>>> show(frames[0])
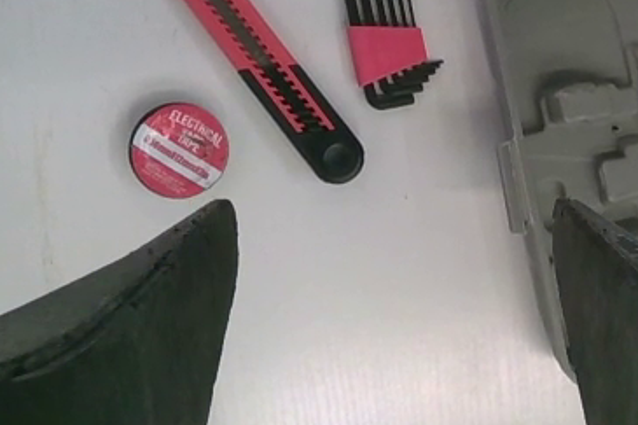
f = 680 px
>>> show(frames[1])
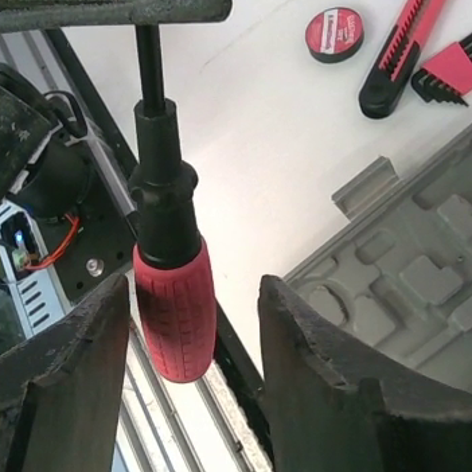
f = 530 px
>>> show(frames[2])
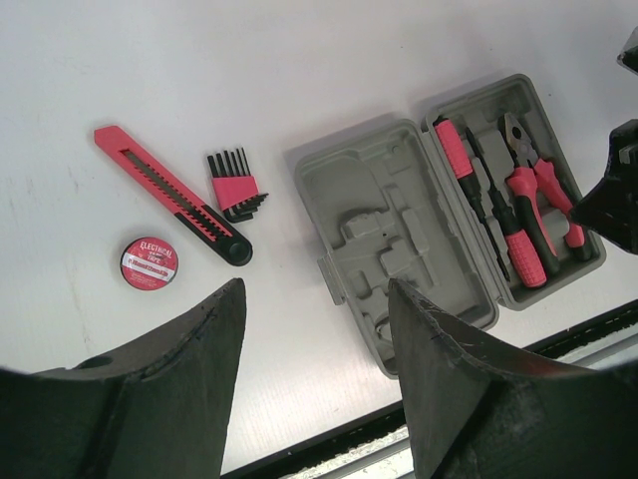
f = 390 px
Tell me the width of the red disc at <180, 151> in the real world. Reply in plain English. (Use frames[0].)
About 4.2cm, judging by the image.
